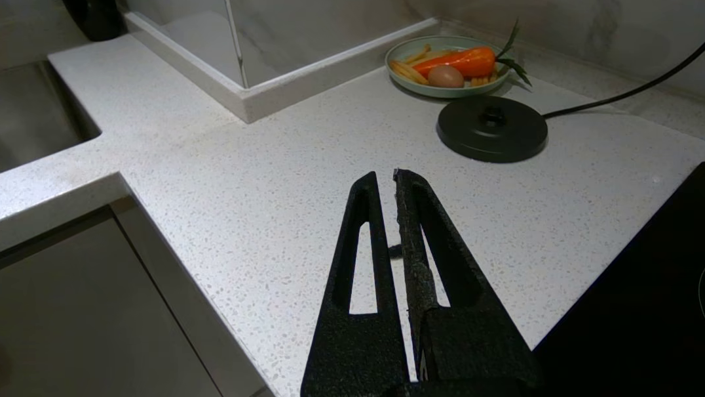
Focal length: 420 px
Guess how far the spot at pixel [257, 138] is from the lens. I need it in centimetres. 58.4 cm or so.
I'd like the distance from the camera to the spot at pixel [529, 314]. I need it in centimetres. Estimated at 37.0 cm.
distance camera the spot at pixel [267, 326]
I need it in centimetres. Roughly 37.3 cm.
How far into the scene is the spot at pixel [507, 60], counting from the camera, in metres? That's 0.639 m.
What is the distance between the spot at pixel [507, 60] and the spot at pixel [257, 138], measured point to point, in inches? Somewhere around 15.4 in.
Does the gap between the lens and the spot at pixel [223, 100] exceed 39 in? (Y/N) N
